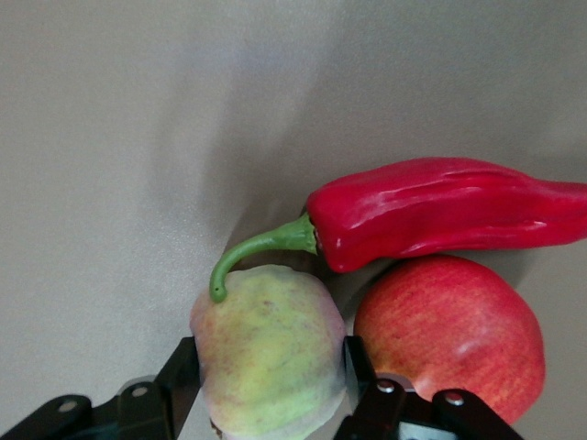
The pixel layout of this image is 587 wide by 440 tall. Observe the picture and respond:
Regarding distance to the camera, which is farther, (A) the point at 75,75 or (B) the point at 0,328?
(B) the point at 0,328

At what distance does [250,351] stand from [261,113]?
98mm

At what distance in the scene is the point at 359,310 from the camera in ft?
0.539

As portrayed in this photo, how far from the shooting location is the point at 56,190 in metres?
0.165

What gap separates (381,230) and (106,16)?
13.8 centimetres

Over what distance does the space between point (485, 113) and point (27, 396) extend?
29.2cm

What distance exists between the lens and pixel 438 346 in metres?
0.136

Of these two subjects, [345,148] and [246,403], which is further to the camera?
[345,148]

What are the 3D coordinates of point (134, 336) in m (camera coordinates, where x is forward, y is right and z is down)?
(0.195, -0.089, 0.064)

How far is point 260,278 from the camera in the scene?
15.0 cm

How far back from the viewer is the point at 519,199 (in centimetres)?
13.4

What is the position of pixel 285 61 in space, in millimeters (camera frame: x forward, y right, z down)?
(147, -4, -67)

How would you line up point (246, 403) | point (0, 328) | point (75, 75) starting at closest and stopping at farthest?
1. point (246, 403)
2. point (75, 75)
3. point (0, 328)

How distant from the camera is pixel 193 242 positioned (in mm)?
175

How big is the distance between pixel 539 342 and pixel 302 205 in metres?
0.115

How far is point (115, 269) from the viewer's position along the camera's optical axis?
18.0 cm

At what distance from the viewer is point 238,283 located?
0.150 metres
